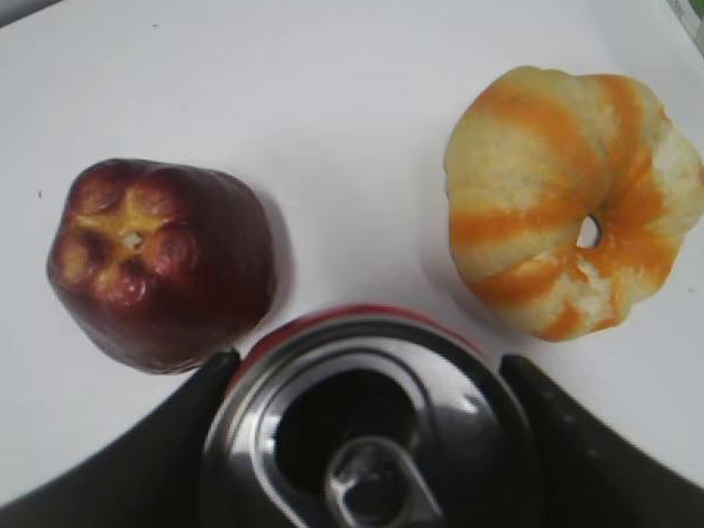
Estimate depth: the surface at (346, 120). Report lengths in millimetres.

About 240 millimeters.

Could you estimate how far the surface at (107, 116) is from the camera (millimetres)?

About 235 millimeters.

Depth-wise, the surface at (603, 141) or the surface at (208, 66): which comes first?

The surface at (603, 141).

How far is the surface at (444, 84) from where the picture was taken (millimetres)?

About 244 millimeters.

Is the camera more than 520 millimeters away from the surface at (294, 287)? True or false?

False.

